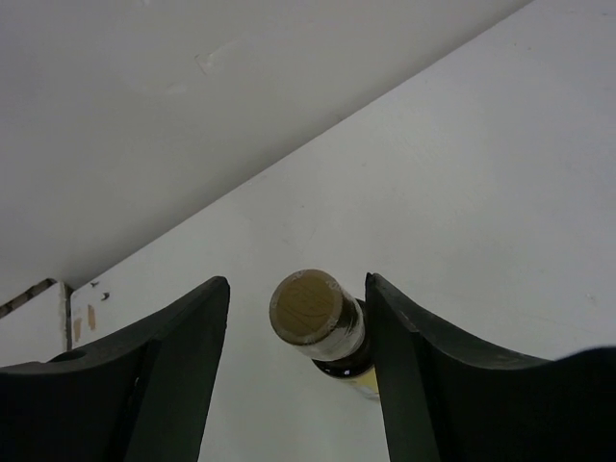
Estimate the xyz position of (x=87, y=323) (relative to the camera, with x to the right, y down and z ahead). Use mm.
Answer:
(-223, 90, 378)

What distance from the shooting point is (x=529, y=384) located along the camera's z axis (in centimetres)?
4.3

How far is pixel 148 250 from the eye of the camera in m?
0.394

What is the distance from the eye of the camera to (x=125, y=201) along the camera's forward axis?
0.374m

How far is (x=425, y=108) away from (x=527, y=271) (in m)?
0.173

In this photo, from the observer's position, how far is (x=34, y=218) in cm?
35.2

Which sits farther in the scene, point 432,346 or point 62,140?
point 62,140

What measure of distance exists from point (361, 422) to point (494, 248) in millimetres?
148

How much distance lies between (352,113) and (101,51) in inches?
8.84

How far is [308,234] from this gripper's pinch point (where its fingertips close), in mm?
181

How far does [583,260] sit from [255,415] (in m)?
0.245

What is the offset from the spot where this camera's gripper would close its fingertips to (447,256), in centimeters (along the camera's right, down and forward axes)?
(10.5, -0.3, 12.6)

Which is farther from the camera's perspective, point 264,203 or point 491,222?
point 264,203

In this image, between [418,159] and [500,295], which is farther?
[418,159]

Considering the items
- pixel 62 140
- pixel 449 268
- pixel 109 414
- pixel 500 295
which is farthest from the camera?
pixel 62 140

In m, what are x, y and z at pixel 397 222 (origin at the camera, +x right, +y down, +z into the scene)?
(0.069, -0.009, 0.303)

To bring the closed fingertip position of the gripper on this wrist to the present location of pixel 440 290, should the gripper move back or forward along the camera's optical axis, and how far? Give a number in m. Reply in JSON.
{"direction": "forward", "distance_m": 0.117}

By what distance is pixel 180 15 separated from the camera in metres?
0.272

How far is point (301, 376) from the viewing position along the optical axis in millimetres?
274

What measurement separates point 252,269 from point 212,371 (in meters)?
0.213

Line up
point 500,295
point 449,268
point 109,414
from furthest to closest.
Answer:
point 449,268, point 500,295, point 109,414

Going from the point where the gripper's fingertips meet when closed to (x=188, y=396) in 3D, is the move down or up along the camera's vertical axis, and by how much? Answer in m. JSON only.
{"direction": "down", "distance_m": 0.023}

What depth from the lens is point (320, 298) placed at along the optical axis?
128 millimetres

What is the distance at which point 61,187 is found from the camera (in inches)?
13.33

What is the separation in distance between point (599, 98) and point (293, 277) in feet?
0.973

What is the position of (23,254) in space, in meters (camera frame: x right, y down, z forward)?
(-0.288, 0.021, 0.379)

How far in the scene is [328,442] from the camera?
0.812 feet
